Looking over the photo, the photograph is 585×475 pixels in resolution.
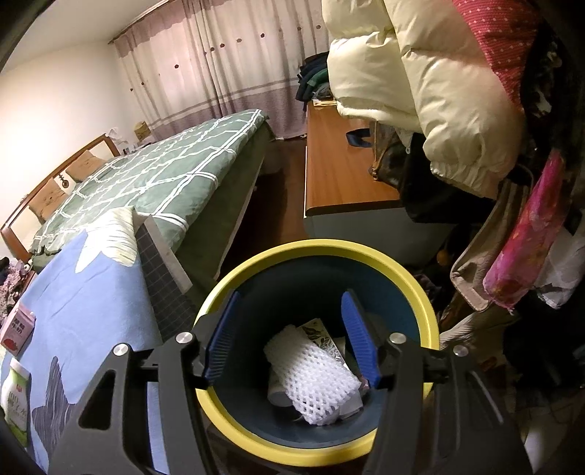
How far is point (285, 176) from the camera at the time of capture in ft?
6.751

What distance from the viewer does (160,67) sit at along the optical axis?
1.934m

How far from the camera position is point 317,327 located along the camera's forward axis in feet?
1.047

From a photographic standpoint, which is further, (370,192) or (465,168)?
(370,192)

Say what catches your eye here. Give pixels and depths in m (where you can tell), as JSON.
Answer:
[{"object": "trash bin", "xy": [417, 291], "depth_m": 0.183}, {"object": "cream puffer jacket", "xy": [431, 80], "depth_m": 0.117}, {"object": "white foam fruit net", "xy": [314, 379]}]

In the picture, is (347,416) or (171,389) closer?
(171,389)

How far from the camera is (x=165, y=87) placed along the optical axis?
2140 millimetres

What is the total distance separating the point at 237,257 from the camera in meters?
1.389

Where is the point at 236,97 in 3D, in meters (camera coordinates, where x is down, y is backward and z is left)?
(-1.733, -2.291, 0.661)

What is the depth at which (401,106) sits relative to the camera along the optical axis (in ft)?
0.584

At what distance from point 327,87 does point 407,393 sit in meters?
1.999

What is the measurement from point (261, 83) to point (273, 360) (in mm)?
2771

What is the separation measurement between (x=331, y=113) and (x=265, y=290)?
1275 millimetres

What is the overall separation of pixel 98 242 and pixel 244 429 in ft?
1.108

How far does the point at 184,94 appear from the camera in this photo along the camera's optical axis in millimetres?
2235

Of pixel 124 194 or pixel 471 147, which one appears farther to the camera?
pixel 124 194

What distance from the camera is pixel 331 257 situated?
10.10 inches

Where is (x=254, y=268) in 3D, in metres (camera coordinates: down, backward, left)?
(0.034, -0.251, 0.041)
